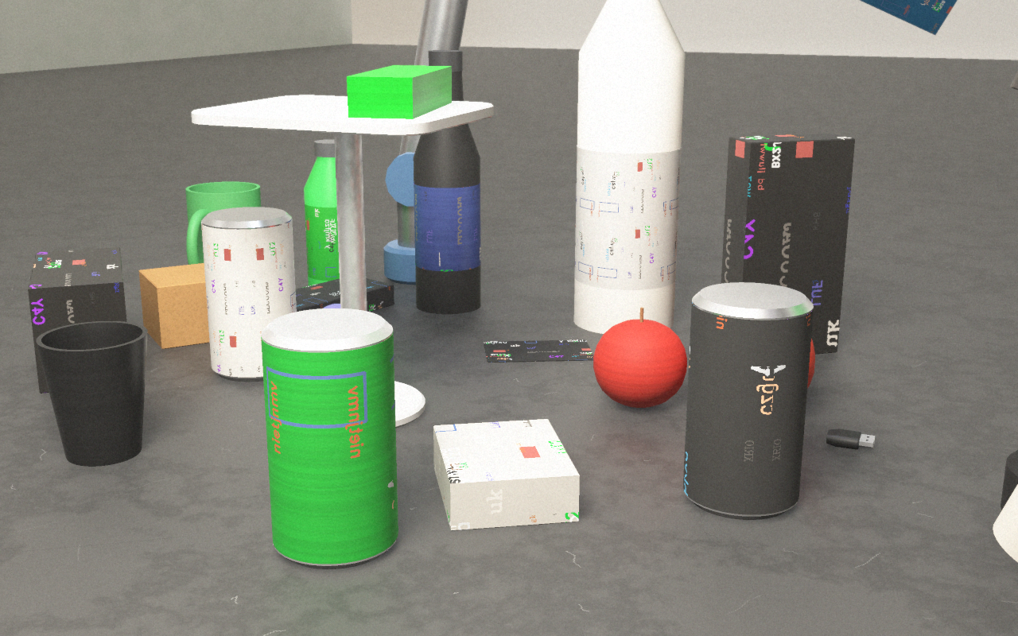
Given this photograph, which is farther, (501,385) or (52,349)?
(501,385)

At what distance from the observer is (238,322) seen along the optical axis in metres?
0.860

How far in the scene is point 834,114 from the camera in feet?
8.933

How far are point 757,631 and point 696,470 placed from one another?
13.3cm

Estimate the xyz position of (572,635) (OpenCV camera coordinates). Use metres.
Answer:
(0.029, 0.146, 0.536)

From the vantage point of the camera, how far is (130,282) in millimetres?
1168

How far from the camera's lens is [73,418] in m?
0.710

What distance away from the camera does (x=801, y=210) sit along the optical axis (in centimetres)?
90.7

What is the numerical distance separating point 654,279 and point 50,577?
55.7 cm

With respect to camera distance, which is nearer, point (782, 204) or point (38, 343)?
point (38, 343)

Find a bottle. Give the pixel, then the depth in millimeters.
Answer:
[448,211], 1033 millimeters

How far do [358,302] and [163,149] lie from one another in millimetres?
1453

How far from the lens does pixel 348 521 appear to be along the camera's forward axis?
0.587 m

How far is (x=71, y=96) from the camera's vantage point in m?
3.090

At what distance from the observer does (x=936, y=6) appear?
1094 mm

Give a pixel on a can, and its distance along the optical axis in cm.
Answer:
(747, 399), 63.0 cm

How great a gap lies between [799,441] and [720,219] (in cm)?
86.7

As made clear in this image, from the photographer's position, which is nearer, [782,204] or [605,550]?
[605,550]

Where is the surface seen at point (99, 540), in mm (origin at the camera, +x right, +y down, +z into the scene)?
(-219, 119, 627)
